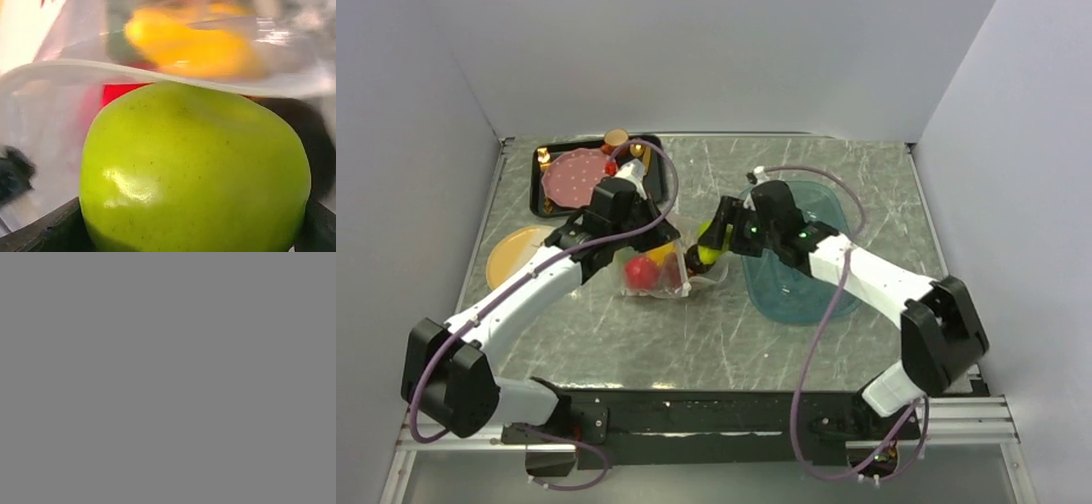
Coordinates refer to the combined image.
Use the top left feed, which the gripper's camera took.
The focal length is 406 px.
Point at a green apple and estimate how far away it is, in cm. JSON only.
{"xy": [194, 176], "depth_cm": 10.0}
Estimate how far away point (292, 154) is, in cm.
11.4
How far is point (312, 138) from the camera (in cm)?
27.2
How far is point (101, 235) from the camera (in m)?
0.110
